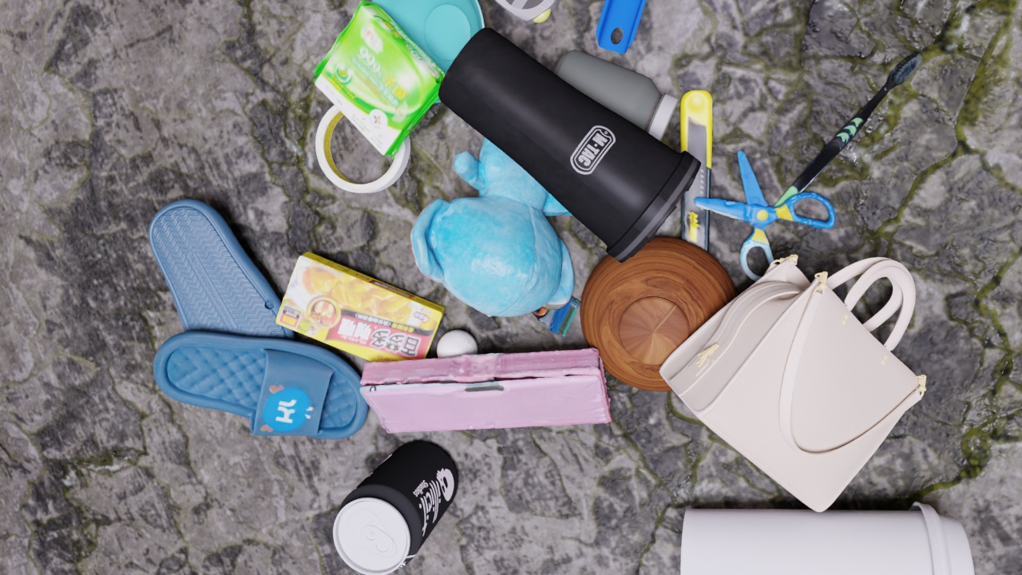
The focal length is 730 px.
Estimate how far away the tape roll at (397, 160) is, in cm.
72.9
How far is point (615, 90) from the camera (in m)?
0.62
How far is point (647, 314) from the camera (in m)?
0.62
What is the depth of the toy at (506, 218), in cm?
66.8
